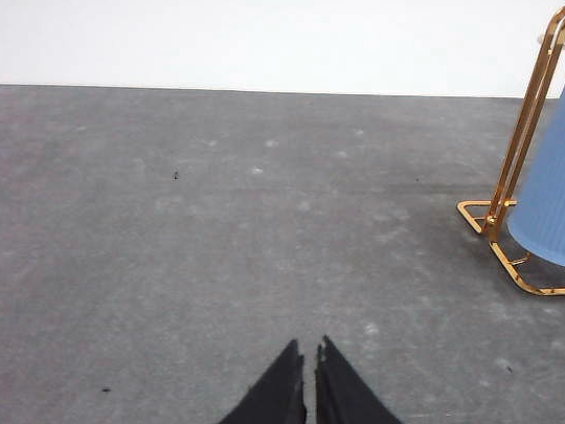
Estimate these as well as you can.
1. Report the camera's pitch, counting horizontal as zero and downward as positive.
30°.
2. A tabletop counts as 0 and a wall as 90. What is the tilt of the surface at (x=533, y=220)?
83°.
